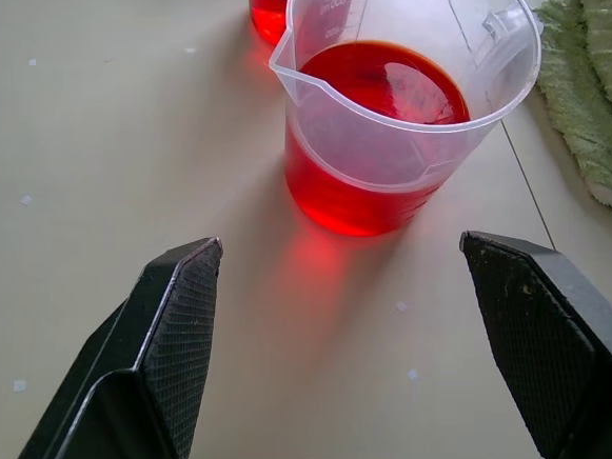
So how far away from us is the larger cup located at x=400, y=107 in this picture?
Close to 21.6cm.
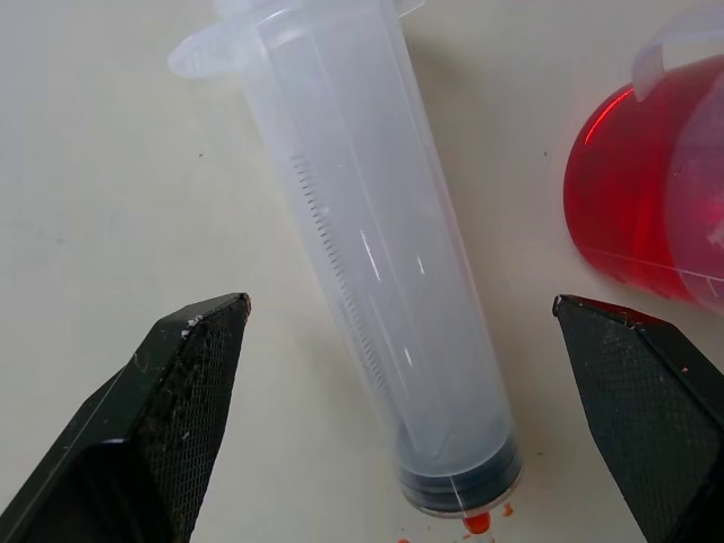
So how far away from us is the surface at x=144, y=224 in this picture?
Close to 12.7cm.
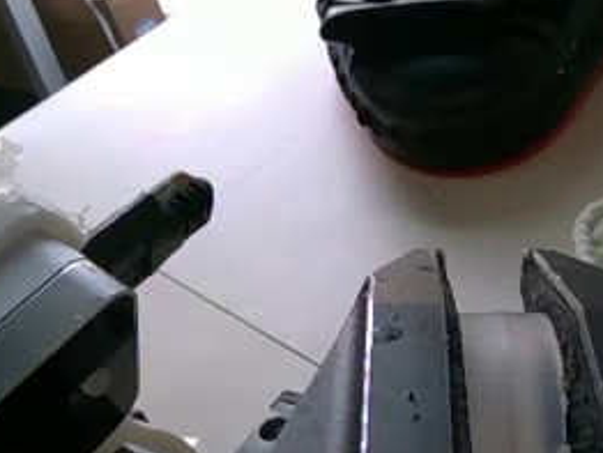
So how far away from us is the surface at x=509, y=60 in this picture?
Close to 47.4cm.
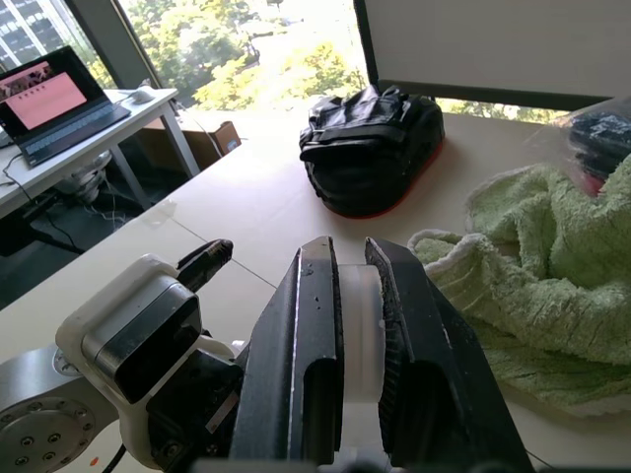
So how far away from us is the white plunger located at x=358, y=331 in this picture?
Close to 7.5cm.
